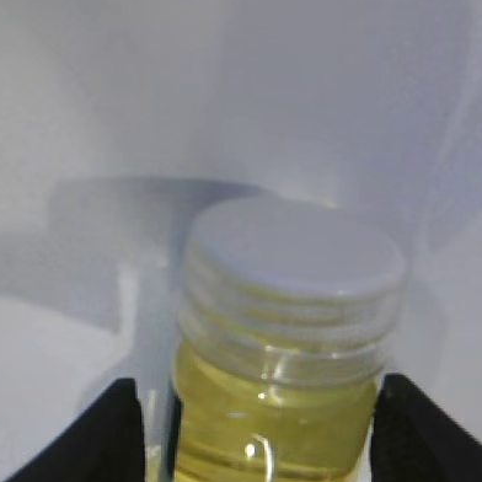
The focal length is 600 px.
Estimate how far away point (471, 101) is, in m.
0.128
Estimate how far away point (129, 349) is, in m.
0.153
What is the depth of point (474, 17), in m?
0.120
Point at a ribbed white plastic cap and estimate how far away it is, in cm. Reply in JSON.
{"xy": [292, 284], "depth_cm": 14.0}
